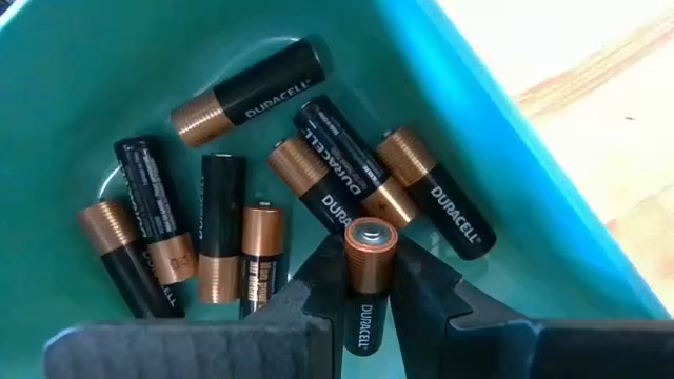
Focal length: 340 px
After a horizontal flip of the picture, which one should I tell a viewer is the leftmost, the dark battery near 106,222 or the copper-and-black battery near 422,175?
The copper-and-black battery
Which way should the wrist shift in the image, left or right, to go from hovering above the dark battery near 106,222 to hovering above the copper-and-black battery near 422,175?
Right
